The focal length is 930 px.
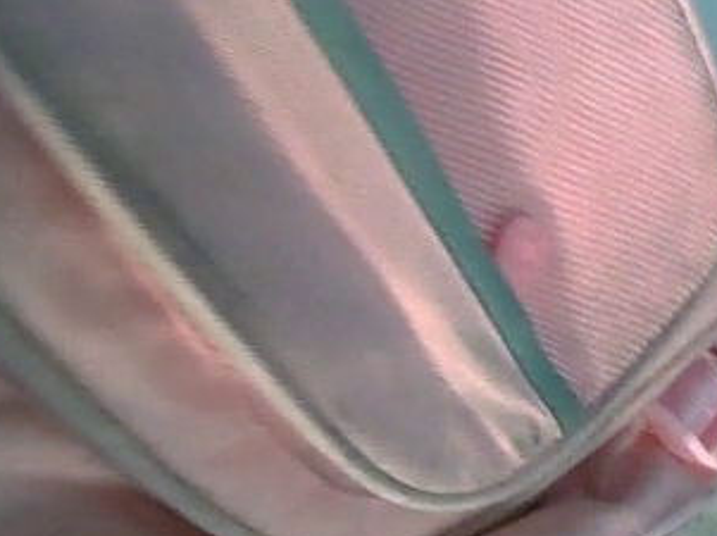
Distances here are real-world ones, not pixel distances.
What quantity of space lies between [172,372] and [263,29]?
6.8 centimetres

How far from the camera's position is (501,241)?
0.683 feet

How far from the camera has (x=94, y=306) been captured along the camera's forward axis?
17.7 cm

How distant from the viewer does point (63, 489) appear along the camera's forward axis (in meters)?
0.180

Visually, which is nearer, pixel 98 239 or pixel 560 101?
pixel 98 239

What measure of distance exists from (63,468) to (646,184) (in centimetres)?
14.9

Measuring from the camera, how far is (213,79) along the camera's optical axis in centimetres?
17.2

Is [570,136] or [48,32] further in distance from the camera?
[570,136]

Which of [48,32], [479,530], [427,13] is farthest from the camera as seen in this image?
[479,530]

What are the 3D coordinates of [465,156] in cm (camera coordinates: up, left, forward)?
(2.5, -2.4, 20.5)

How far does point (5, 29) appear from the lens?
0.518ft

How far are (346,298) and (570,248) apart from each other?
0.219 ft

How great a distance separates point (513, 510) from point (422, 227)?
3.60 inches

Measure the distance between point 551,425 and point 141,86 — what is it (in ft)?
0.381

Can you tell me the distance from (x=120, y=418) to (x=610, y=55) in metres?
0.138

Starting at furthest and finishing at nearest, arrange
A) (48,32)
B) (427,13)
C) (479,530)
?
1. (479,530)
2. (427,13)
3. (48,32)

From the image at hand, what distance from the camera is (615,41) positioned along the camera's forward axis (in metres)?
0.220

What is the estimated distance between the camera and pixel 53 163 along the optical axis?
17.4 cm

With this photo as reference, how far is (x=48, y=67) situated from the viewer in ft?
0.524

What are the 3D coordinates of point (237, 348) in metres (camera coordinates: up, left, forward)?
(-0.014, 0.021, 0.168)

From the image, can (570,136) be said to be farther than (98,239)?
Yes

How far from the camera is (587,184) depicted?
0.221m

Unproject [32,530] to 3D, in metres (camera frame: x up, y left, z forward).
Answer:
(-0.048, 0.060, 0.176)
